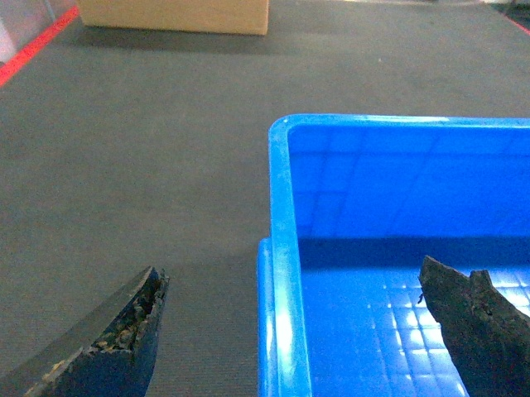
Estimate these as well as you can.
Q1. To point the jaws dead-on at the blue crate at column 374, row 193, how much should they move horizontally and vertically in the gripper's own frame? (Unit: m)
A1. Move the gripper 0.094m right and 0.088m down.

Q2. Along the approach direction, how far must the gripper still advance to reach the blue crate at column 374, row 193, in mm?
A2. The blue crate at column 374, row 193 is 217mm ahead.

